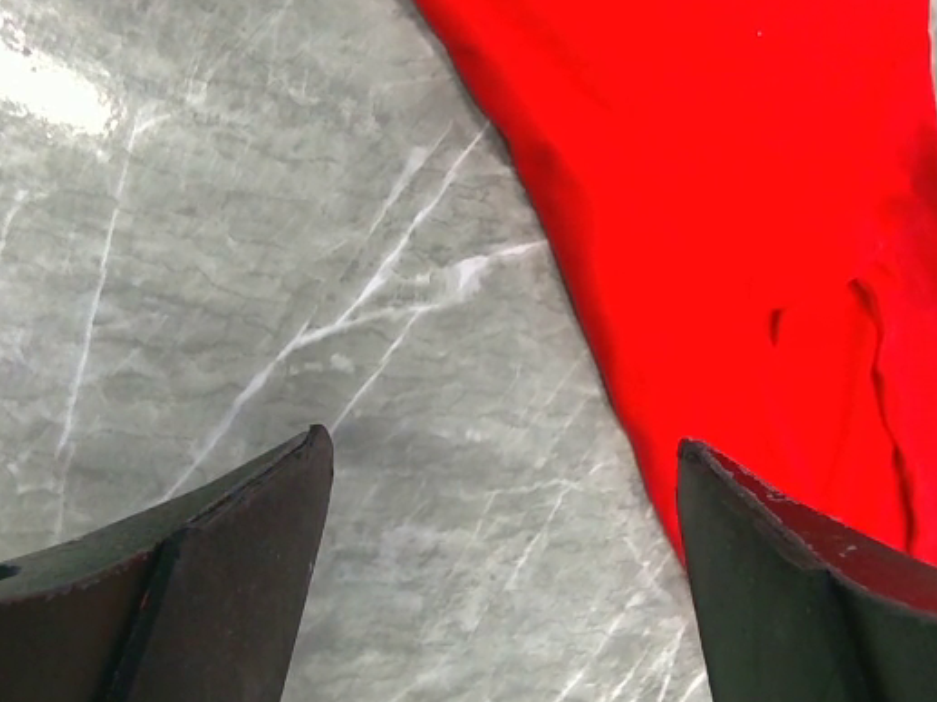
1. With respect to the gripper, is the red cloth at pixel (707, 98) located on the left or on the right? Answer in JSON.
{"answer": "right"}
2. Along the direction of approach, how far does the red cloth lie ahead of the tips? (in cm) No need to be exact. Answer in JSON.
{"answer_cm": 19}
